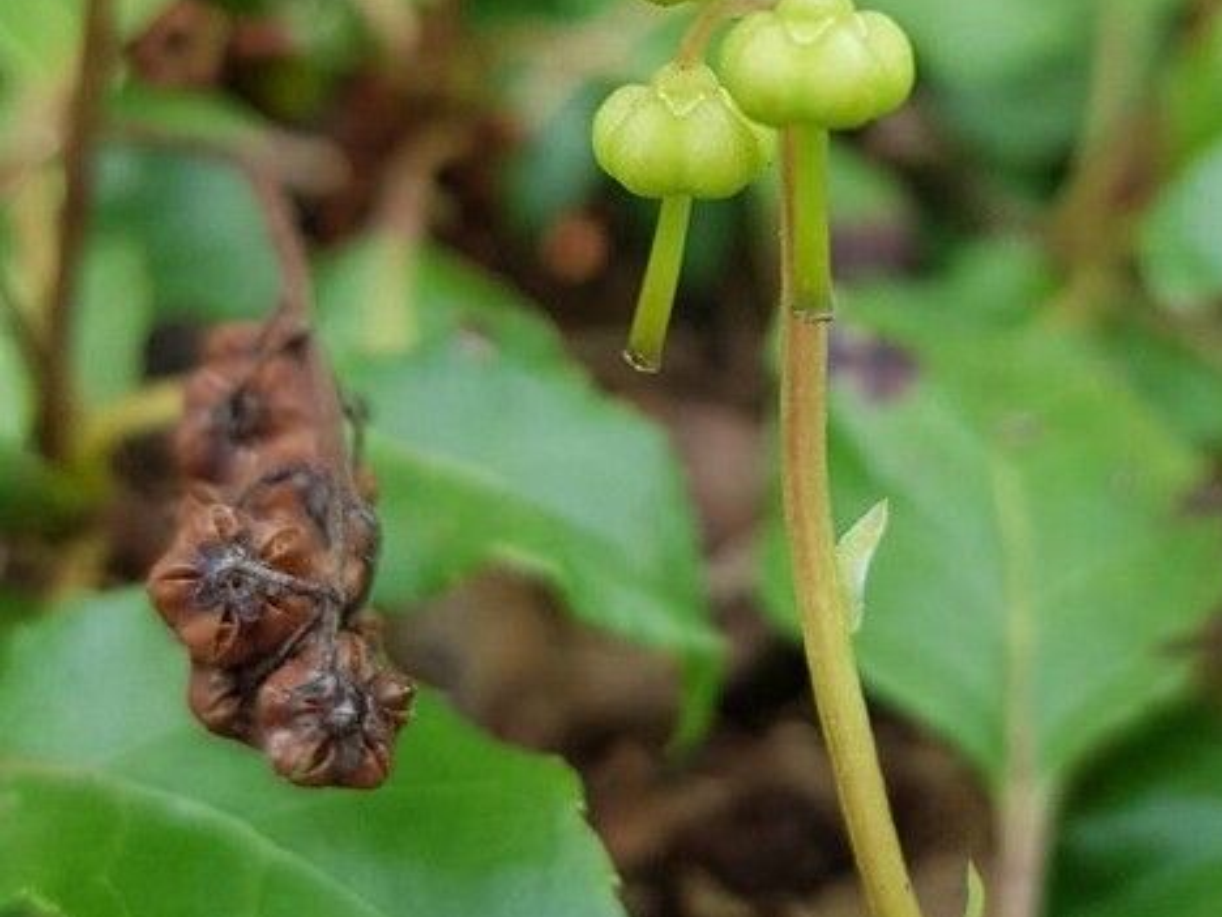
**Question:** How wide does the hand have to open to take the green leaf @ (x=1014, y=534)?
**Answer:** About 17 mm.

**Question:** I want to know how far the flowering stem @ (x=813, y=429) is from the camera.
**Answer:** About 92 mm.

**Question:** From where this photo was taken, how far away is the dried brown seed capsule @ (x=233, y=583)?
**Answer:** About 94 mm.

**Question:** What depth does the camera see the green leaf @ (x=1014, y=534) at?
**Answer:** About 124 mm.

